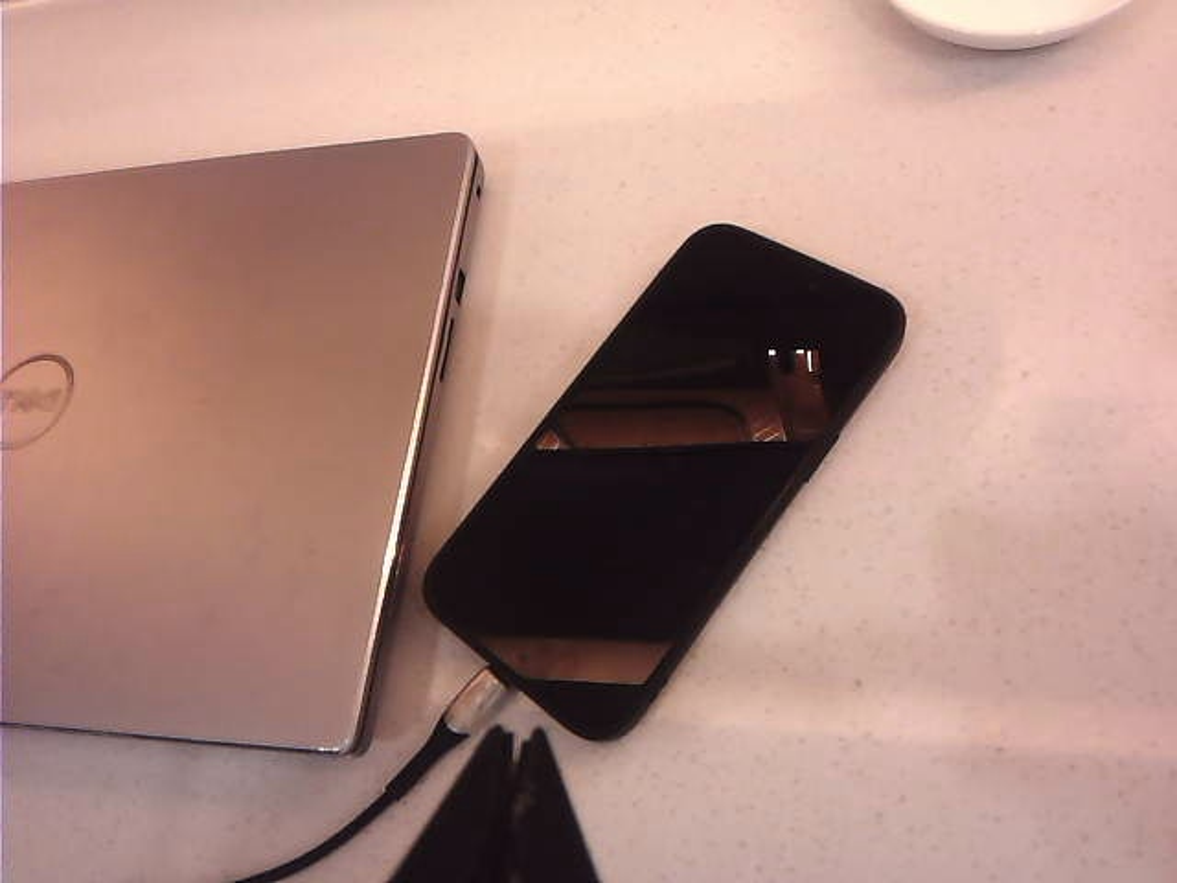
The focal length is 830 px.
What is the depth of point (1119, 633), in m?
0.218
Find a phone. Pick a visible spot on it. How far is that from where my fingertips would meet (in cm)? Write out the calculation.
Where the fingertips would meet: pixel (520, 764), depth ≈ 9.6 cm
Phone: pixel (672, 479), depth ≈ 25.5 cm
Forward = object depth - fingertip depth = 25.5 - 9.6 = 15.9 cm
Right of the fingertips ≈ 3.1 cm
Down from the fingertips ≈ -2.5 cm
Straight-line distance = sqrt(forward^2 + right^2 + down^2) = sqrt(15.9^2 + 3.1^2 + (-2.5)^2) = 16.4 cm
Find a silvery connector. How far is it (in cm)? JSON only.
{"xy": [475, 699], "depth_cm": 24.4}
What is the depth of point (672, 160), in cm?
32.2
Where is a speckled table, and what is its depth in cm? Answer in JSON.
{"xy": [994, 607], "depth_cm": 22.8}
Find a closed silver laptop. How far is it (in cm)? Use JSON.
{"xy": [203, 422], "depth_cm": 29.0}
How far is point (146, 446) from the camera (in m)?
0.292
